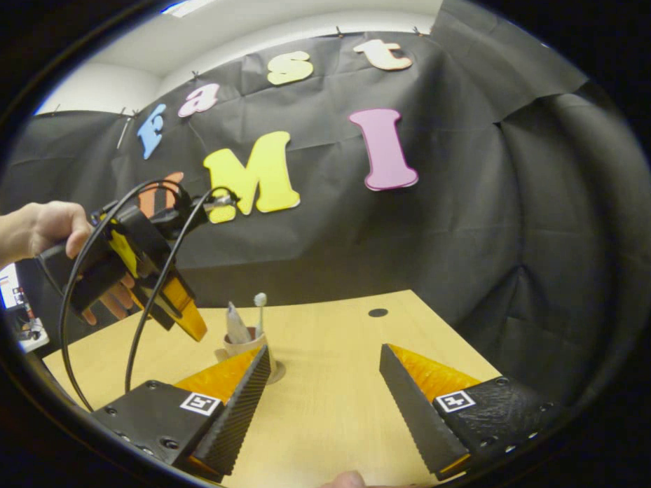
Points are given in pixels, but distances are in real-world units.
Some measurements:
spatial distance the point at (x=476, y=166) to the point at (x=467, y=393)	77.8 cm
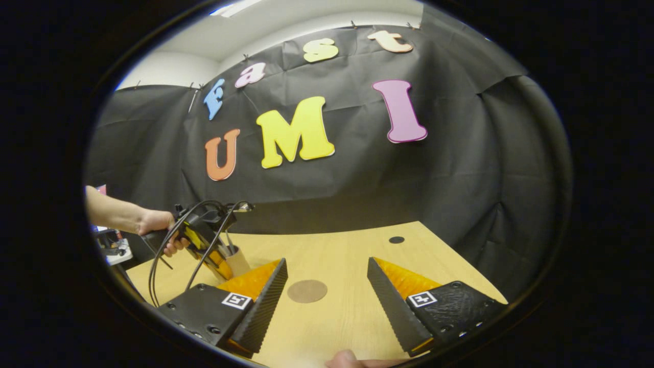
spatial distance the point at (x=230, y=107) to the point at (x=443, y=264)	129.2 cm
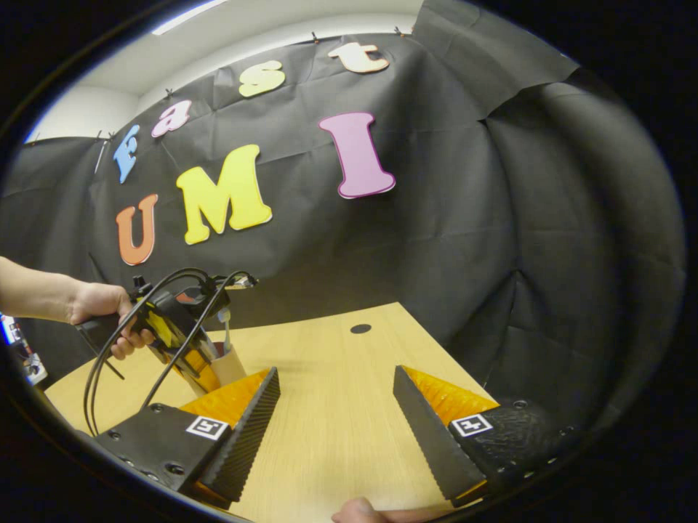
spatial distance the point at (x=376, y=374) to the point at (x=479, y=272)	49.5 cm
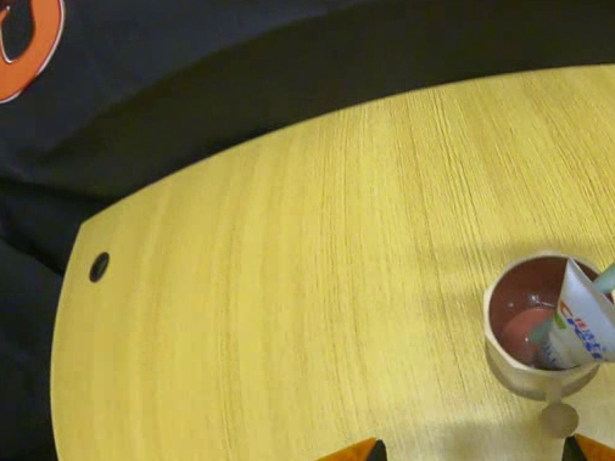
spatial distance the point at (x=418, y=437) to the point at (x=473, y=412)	3.8 cm
